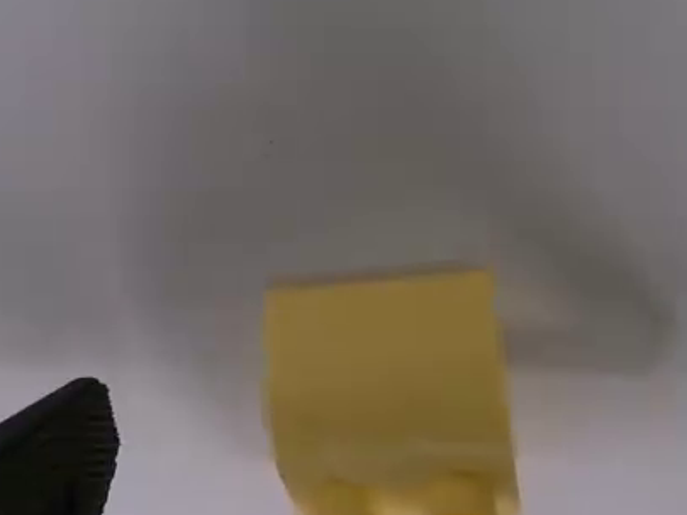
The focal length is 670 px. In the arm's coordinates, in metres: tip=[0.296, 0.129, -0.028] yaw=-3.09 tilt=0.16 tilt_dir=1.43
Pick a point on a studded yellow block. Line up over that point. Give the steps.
Studded yellow block: pixel (392, 382)
Where the gripper would land: (412, 412)
Gap right in the image ~ -0.002 m
Gap up in the image ~ 0.011 m
Image right, in the arm's axes = (cos(yaw), sin(yaw)) = (cos(-3.09), sin(-3.09)) = (-0.999, -0.052)
Image up, in the arm's axes = (-sin(yaw), cos(yaw)) = (0.052, -0.999)
Move = gap right * image right + gap up * image up = -0.002 * (-0.999, -0.052) + 0.011 * (0.052, -0.999) = (0.003, -0.011) m
Goal = tip + move = (0.296, 0.129) + (0.003, -0.011) = (0.299, 0.118) m
Length of the move = sqrt(0.003**2 + (-0.011)**2) = 0.011 m
Lined up to begin with (within 0.02 m)? 0.011 < 0.02, so yes
